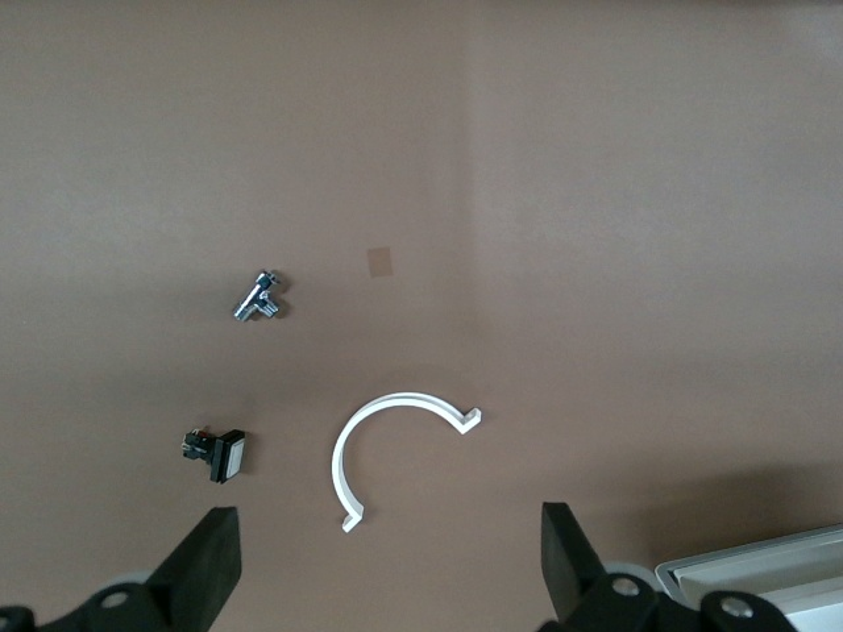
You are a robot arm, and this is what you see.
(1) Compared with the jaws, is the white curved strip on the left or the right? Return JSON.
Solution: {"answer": "right"}
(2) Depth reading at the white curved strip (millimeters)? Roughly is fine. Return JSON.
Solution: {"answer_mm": 546}
